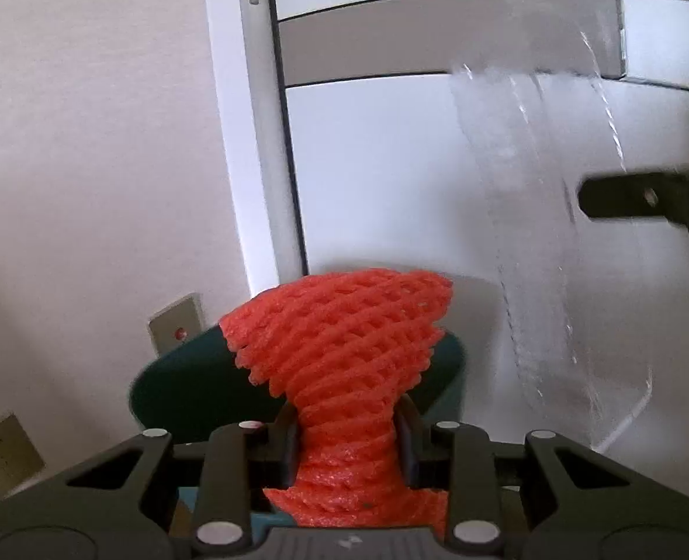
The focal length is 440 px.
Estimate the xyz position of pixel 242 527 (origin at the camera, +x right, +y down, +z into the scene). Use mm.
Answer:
(-17, 39, 61)

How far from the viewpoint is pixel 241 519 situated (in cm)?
6.3

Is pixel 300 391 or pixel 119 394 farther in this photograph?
pixel 119 394

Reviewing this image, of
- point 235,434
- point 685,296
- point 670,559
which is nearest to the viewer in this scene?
point 670,559

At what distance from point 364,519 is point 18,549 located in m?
0.090

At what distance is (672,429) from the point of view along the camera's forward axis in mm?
440

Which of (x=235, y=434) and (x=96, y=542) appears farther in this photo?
(x=235, y=434)

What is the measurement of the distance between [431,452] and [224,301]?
0.610 metres

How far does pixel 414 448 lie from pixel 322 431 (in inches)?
1.08

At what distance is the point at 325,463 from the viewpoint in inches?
4.46

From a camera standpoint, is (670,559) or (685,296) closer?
(670,559)

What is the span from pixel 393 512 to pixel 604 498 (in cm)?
6.7

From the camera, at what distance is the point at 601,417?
497 millimetres

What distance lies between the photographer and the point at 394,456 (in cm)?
11.4

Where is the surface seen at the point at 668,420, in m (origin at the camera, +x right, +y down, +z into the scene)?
(0.426, 0.180, 0.441)

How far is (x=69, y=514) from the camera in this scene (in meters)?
0.056

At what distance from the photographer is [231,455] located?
0.280 ft

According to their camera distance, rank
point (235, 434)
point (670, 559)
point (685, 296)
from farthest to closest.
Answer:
1. point (685, 296)
2. point (235, 434)
3. point (670, 559)

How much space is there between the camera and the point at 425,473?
9.4cm

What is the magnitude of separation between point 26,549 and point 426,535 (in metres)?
0.064

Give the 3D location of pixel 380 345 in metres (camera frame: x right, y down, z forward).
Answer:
(0.010, 0.019, 0.124)

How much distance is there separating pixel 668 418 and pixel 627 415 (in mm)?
62

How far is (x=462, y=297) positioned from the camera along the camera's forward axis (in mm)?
578
